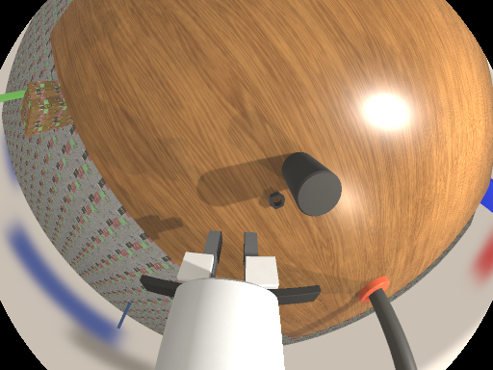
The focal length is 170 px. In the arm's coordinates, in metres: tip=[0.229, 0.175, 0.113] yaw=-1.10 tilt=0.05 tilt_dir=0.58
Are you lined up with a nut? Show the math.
Nut: pixel (276, 203)
Where the gripper would land: (237, 203)
Gap right in the picture ≈ 0.045 m
Gap up in the picture ≈ 0.002 m
Picture right, in the arm's axes = (cos(yaw), sin(yaw)) = (cos(-1.10), sin(-1.10)) = (0.454, -0.891)
Picture up, in the arm's axes = (-sin(yaw), cos(yaw)) = (0.891, 0.454)
Move = gap right × picture right + gap up × picture up = 0.045 × (0.454, -0.891) + 0.002 × (0.891, 0.454) = (0.022, -0.039) m
New position = tip + move = (0.229, 0.175) + (0.022, -0.039) = (0.251, 0.136) m
Distance to move = √(0.022² + (-0.039)²) = 0.045 m
Lined up (within 0.02 m)? 0.045 ≥ 0.02, so no
